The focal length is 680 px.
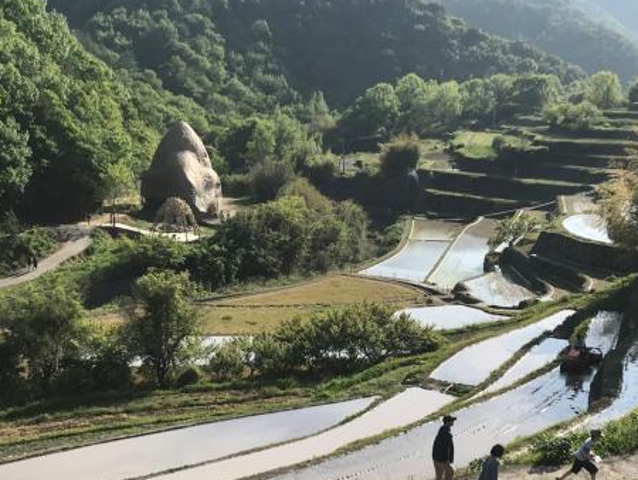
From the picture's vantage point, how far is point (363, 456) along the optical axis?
60.7 feet

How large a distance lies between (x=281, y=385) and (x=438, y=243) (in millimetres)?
41445

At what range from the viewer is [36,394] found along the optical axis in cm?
2450

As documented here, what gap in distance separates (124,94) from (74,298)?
59034mm

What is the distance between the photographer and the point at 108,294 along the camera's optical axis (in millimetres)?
42002

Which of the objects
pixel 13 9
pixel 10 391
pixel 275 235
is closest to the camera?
pixel 10 391

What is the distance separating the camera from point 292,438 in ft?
67.4

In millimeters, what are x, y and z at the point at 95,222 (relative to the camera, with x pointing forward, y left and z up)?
(54319, 18016, 1405)

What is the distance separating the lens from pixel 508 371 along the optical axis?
25802 millimetres

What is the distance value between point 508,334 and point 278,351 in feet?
37.7

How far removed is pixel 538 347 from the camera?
28.8 meters

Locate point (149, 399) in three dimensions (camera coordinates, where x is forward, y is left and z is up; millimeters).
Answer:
(24004, 6090, -5738)

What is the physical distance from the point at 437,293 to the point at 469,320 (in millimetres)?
8017

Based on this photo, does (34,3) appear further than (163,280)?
Yes

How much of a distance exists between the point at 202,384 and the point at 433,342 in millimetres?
10008

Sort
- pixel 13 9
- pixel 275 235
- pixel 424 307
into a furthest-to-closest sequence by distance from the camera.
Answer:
1. pixel 13 9
2. pixel 275 235
3. pixel 424 307

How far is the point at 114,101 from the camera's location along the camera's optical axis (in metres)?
71.3

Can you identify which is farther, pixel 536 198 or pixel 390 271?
pixel 536 198

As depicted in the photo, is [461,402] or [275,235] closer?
[461,402]

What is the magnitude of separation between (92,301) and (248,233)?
12611 millimetres

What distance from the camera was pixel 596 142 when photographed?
79.1 meters

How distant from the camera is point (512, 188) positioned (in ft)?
249

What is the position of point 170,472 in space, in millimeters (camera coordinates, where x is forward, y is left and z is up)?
(18311, 4076, -6380)
